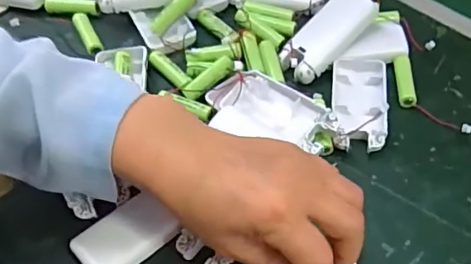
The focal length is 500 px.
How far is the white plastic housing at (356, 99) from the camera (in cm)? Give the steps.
Opposite edges: (369, 61), (368, 152)
Actual size: about 7.7 cm
Apparent size = sqrt((369 - 368)^2 + (152 - 61)^2) = 91 px
Distance = focal length * actual size / apparent size = 500 * 7.7 / 91 = 42.3 cm
